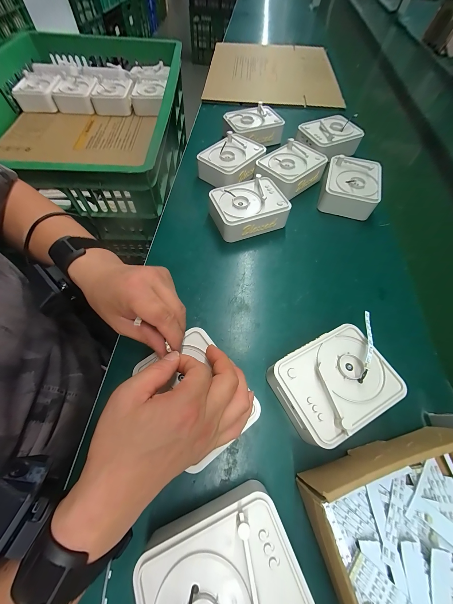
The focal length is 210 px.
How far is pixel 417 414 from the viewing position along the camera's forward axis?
0.25 metres

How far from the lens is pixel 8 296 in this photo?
21.3 cm

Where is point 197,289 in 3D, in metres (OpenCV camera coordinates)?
(-0.046, -0.018, 0.331)

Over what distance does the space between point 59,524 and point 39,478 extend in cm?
3.5

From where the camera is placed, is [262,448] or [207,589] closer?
[207,589]

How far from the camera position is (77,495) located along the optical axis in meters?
0.13

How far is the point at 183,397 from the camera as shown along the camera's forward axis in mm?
152

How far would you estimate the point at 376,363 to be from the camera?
0.25 meters

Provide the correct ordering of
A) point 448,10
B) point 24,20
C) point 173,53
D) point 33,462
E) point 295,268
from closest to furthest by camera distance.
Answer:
1. point 33,462
2. point 295,268
3. point 173,53
4. point 448,10
5. point 24,20

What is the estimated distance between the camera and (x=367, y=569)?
18.0 cm

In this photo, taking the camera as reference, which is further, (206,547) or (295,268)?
(295,268)

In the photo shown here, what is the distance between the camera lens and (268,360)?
28.4cm

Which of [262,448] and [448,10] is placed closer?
[262,448]

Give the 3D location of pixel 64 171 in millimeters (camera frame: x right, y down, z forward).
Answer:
(-267, -214, 348)

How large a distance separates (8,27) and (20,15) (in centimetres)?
11.2

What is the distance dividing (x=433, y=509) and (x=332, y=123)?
67.0 centimetres

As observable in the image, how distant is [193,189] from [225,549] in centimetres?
54.3

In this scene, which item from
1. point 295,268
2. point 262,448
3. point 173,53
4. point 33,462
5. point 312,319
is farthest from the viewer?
point 173,53

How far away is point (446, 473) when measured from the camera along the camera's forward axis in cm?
22.1

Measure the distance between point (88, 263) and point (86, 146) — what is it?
50.5cm

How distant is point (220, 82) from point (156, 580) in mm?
1379

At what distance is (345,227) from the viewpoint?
0.42m

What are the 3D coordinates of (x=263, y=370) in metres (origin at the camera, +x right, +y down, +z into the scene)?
(0.049, 0.093, 0.277)
